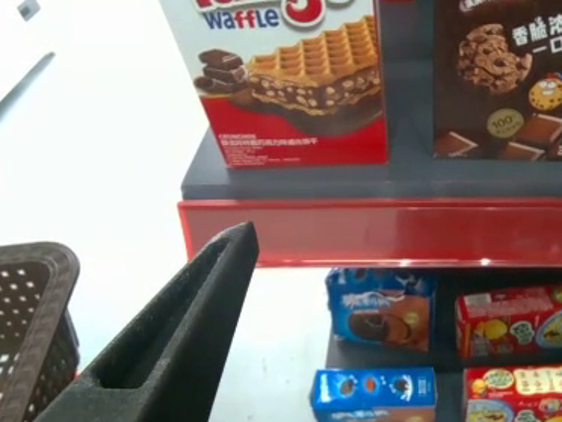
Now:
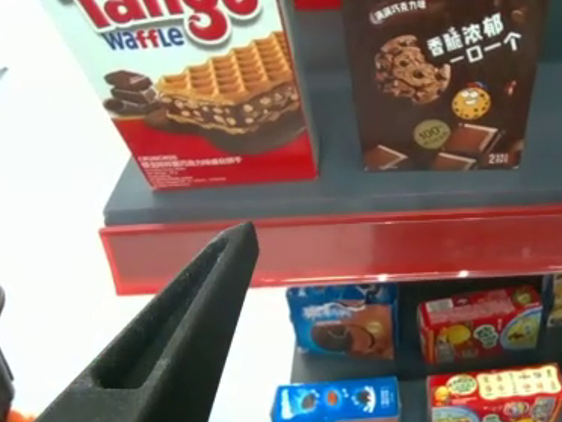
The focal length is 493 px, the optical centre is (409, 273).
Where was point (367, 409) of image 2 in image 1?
[405, 397]
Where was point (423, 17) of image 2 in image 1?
[512, 6]
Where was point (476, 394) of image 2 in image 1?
[513, 388]
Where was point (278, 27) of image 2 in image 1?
[370, 12]
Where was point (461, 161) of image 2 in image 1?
[530, 151]
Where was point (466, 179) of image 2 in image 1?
[532, 169]
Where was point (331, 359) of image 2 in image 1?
[366, 347]
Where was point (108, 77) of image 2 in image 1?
[202, 56]
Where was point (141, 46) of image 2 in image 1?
[238, 26]
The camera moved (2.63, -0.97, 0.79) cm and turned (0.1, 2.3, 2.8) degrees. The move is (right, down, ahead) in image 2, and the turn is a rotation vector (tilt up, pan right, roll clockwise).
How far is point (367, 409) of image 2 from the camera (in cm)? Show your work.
Same point in image 1: (405, 397)
Lens distortion: small
Without the rotation = (405, 397) rotated by (-0.1, -2.3, -2.8) degrees = (391, 399)
Shift in x = 391 − 367 = 24 px
Pixels from centre = 391 − 409 = -18 px
Depth = (focal length × move right − pixels from centre × move ahead) ÷ shift = (493 × 2.63 − (-18) × 0.79) ÷ 24 = (1296.59 − (-14.22)) ÷ 24 = 1310.81 ÷ 24 = 54.6 cm
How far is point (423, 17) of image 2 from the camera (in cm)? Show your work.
Same point in image 1: (512, 6)
Lens distortion: small
Without the rotation = (512, 6) rotated by (-0.1, -2.3, -2.8) degrees = (478, 5)
Shift in x = 478 − 423 = 55 px
Pixels from centre = 478 − 409 = 69 px
Depth = (focal length × move right − pixels from centre × move ahead) ÷ shift = (493 × 2.63 − 69 × 0.79) ÷ 55 = (1296.59 − 54.51) ÷ 55 = 1242.08 ÷ 55 = 22.6 cm
